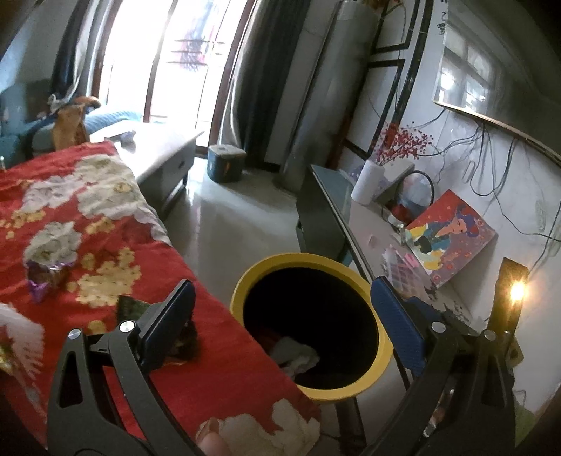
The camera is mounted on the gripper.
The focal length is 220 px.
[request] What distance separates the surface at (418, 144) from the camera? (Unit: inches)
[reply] 28.7
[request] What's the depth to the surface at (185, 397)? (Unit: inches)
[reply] 4.5
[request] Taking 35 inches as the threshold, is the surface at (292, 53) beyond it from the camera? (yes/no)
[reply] yes
